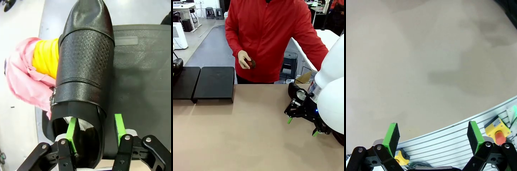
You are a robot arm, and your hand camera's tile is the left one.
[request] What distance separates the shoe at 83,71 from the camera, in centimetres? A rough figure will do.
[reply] Maybe 15 cm.
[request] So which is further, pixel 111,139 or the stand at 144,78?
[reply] Pixel 111,139 is further.
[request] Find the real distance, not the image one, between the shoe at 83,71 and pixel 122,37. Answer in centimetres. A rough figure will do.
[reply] ~10 cm
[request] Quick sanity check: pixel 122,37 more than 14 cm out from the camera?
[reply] yep
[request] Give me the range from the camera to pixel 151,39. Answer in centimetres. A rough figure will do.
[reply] About 18 cm.
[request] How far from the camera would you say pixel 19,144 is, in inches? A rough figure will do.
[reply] It's about 61 in away.
